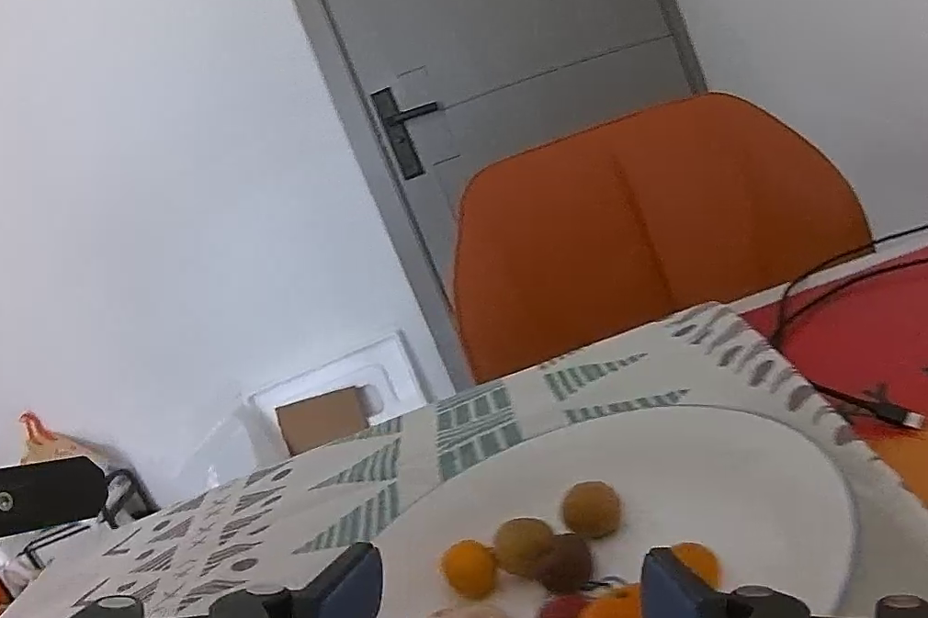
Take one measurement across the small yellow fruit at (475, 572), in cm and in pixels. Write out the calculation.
True size ≈ 2.6 cm
Endpoints: (450, 547), (492, 589)
Apparent size = √((492 − 450)² + (589 − 547)²) = 59 px
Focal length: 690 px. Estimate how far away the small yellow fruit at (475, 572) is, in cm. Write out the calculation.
Depth = focal length × true size ÷ apparent size = 690 × 2.6 ÷ 59 = 30.4 cm
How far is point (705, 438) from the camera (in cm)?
28.7
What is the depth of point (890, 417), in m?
0.299
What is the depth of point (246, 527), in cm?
45.7
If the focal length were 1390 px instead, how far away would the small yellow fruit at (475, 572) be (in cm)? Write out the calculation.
Depth = focal length × true size ÷ apparent size = 1390 × 2.6 ÷ 59 = 61.3 cm
